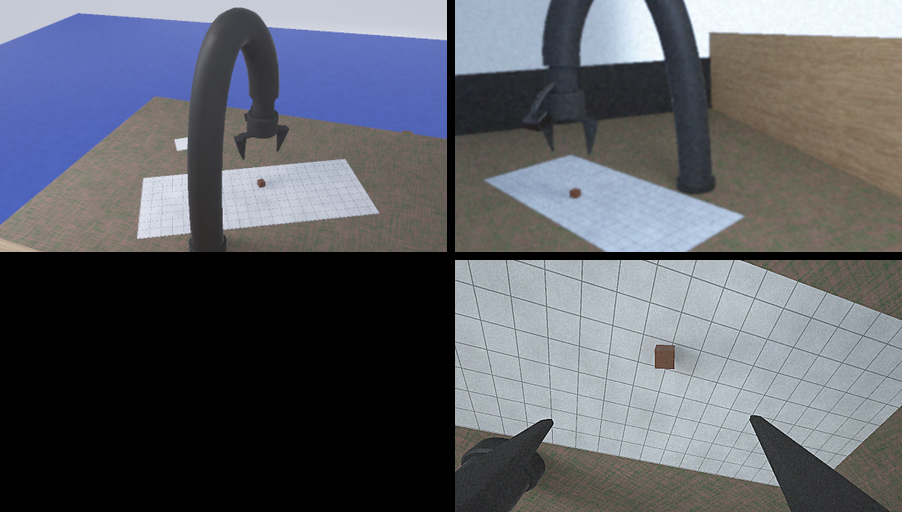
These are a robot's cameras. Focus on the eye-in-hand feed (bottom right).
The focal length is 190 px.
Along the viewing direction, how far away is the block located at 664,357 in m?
0.168 m
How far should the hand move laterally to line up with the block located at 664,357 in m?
right: 0.003 m
